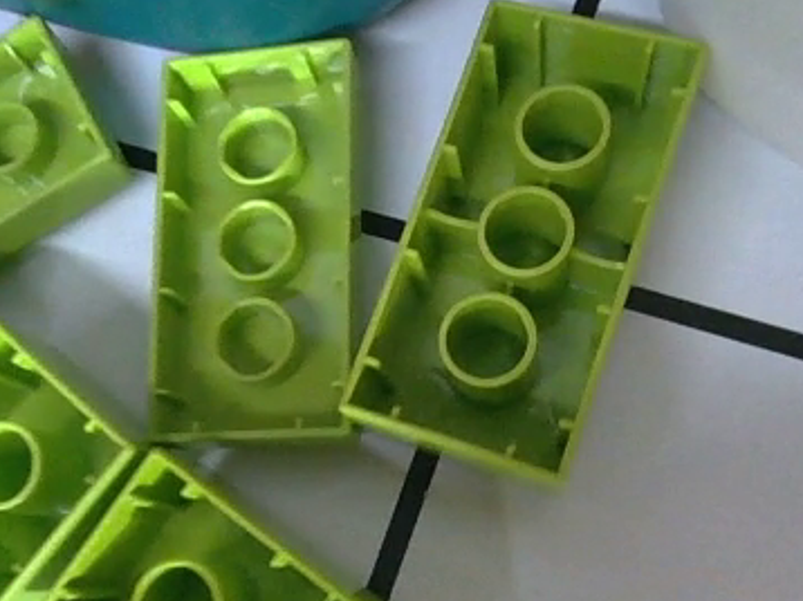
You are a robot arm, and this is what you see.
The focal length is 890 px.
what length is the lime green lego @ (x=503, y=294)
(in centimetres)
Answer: 6.4 centimetres.
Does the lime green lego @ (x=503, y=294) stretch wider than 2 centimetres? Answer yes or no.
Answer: Yes.
